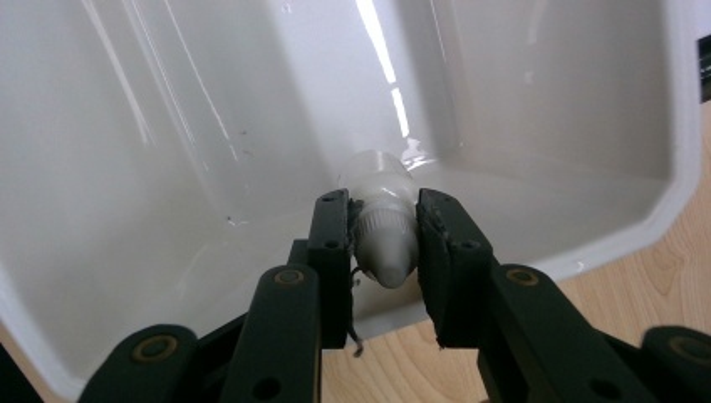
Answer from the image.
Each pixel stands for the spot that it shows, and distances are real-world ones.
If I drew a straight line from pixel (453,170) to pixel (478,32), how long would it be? 76mm
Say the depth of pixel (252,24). 192mm
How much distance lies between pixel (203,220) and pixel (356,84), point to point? 116mm
